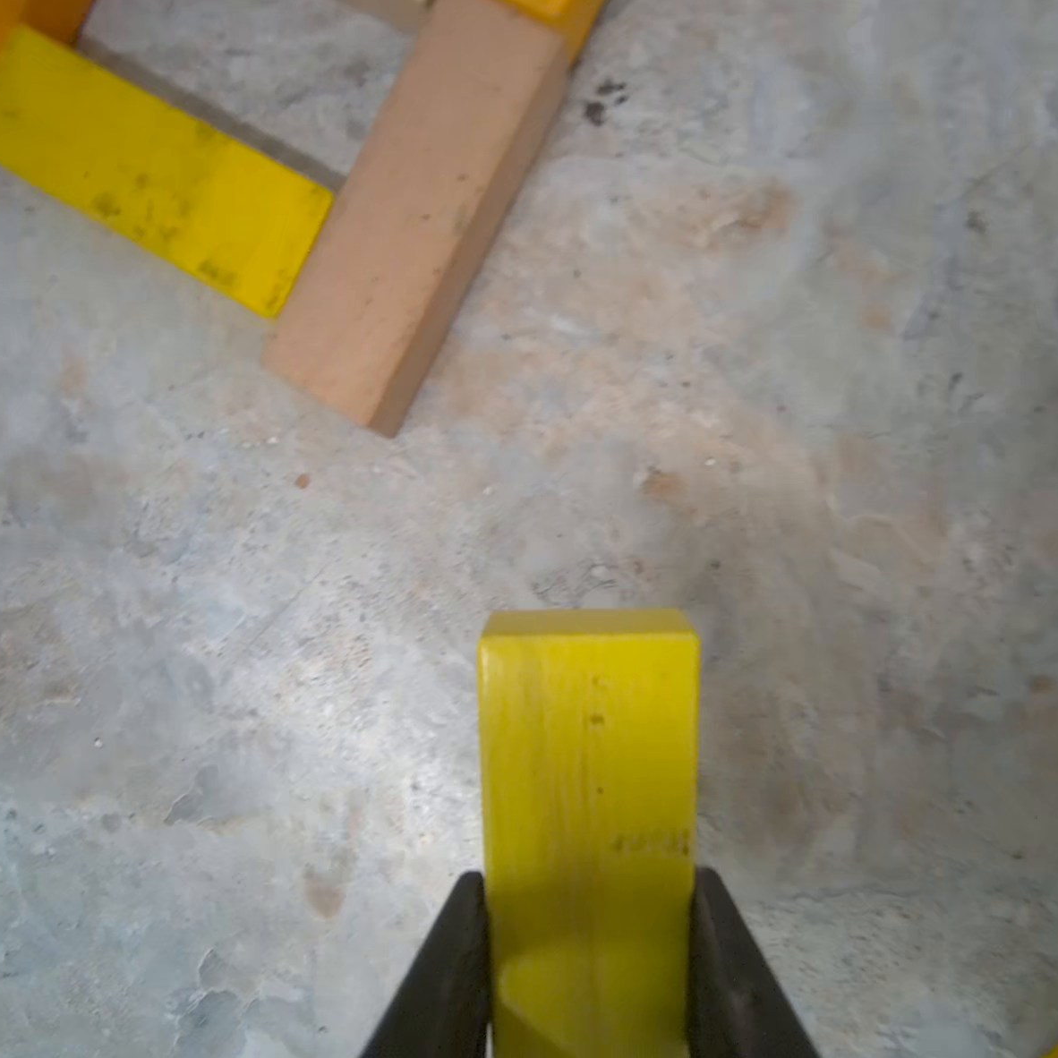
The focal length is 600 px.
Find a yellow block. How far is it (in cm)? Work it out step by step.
Pixel: (589, 680)
Endpoints: (484, 834), (694, 834)
Span in pixels = 694 - 484 = 210 px
Real span: about 2.8 cm
Distance = focal length * real span / span in pixels = 600 * 2.8 / 210 = 8.0 cm
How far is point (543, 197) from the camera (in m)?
0.145
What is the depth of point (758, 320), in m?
0.139
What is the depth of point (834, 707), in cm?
13.7
